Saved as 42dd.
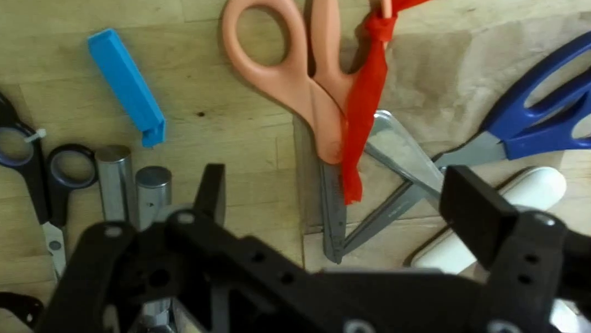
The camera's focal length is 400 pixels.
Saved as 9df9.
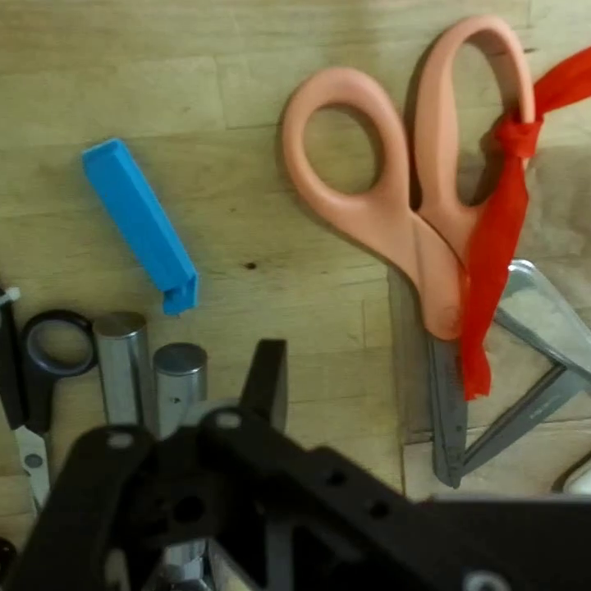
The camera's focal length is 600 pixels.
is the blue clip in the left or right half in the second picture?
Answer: Left
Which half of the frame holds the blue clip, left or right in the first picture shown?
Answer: Left
